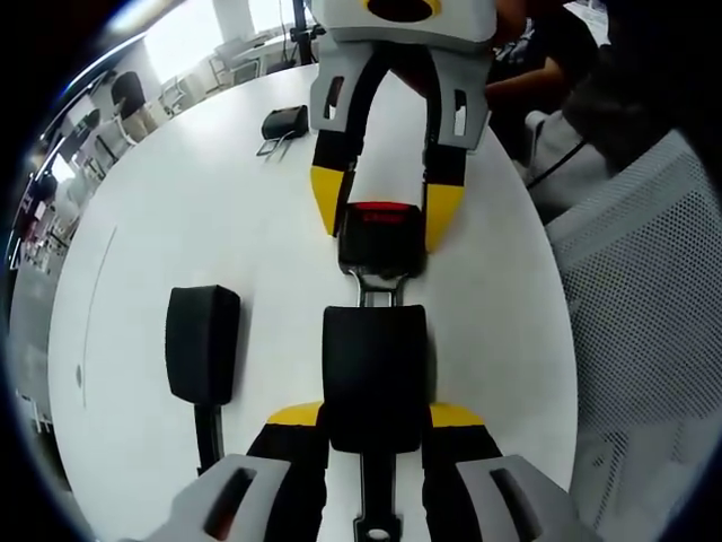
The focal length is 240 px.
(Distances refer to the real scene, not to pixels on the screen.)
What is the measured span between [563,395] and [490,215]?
149 millimetres

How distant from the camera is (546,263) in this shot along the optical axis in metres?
0.151

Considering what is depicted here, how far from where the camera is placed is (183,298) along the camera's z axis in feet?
0.388

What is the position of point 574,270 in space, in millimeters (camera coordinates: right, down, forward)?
(172, -13, 149)

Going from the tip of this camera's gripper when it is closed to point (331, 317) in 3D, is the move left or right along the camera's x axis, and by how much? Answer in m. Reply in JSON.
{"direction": "left", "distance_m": 0.023}

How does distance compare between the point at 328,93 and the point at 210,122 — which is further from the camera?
the point at 210,122

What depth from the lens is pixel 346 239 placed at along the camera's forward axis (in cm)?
13.8

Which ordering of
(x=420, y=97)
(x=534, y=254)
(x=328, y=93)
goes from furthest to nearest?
(x=420, y=97) > (x=534, y=254) > (x=328, y=93)

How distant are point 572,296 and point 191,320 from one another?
0.282 metres

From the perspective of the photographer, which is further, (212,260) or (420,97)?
(420,97)

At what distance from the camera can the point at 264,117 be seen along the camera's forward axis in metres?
0.245

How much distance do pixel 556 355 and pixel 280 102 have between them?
0.443 meters

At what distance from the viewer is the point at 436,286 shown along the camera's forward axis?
5.83 inches

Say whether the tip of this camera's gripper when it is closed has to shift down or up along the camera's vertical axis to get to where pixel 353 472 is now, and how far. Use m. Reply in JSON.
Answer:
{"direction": "down", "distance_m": 0.051}

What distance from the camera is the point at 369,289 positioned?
146 mm

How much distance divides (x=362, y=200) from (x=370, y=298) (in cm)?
7.9

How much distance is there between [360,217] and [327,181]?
30 millimetres

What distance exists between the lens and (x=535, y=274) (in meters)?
0.148

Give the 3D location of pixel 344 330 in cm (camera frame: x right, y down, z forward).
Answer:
(-1.2, 2.0, 10.7)

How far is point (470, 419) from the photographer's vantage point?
0.079 m

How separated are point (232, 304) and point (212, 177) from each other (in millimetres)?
176

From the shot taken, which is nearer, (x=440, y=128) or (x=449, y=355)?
(x=440, y=128)

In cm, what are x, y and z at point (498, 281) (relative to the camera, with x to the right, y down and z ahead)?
(8.6, -0.3, 14.7)

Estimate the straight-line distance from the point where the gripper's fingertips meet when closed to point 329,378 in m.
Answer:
0.031

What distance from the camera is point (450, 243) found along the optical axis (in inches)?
6.25

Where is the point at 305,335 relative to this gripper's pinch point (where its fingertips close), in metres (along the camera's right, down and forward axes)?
(-0.044, -0.028, 0.024)

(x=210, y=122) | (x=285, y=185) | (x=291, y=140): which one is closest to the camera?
(x=285, y=185)
